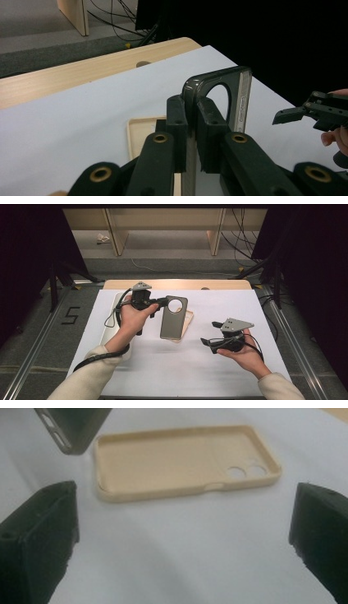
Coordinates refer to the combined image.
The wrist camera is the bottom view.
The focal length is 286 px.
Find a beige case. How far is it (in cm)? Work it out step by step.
Pixel: (186, 461)
Edges: (95, 470), (269, 453)
Span in the image = sqrt((269 - 95)**2 + (470 - 453)**2) = 175 px
True span ~ 16.9 cm
Depth = focal length * true span / span in the image = 286 * 16.9 / 175 = 27.6 cm
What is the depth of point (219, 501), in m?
0.242
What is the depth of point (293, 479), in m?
0.266
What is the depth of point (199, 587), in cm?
19.0
